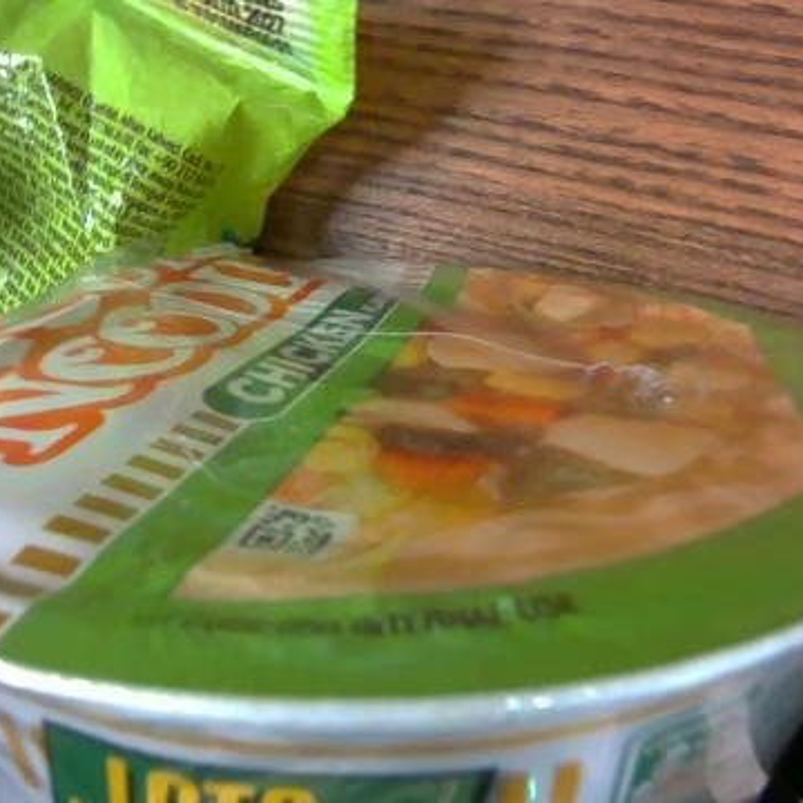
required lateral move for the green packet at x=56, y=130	left
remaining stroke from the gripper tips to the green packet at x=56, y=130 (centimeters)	3.9
